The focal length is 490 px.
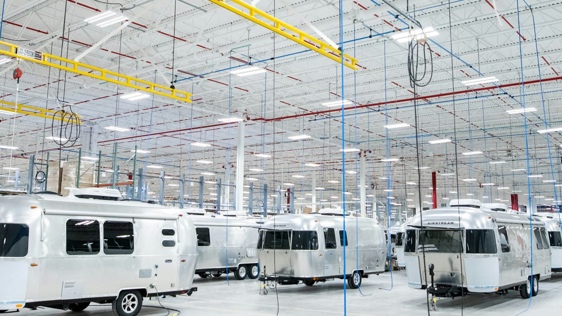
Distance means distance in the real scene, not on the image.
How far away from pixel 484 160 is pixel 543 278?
1947cm

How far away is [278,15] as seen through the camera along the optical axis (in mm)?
15405

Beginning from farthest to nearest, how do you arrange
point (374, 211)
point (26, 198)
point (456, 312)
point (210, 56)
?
point (374, 211), point (210, 56), point (456, 312), point (26, 198)

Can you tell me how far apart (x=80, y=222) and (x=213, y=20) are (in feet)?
27.5

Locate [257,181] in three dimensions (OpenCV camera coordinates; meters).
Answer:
(-2.24, 2.25, 46.44)

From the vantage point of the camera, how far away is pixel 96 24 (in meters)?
12.0

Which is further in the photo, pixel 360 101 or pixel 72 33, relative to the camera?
pixel 360 101

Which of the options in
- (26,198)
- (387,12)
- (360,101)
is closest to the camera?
(26,198)

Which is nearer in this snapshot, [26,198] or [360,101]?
[26,198]

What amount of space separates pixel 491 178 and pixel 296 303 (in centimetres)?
3820

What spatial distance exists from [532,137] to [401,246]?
10.9 m

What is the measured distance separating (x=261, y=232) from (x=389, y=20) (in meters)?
7.82

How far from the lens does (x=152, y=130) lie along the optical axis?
92.3 ft

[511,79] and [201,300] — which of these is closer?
[201,300]

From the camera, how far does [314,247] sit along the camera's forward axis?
15.0 meters

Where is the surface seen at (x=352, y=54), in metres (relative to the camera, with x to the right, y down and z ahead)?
(2.55, -3.67, 17.73)

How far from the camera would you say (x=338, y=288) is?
16.7m

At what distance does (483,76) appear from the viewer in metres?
19.9

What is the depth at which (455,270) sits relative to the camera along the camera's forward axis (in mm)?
11781

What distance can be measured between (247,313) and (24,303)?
4.61m

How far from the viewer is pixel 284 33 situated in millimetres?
11822

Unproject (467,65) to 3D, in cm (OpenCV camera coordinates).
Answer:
(692, -342, 1846)

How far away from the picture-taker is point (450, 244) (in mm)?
12023
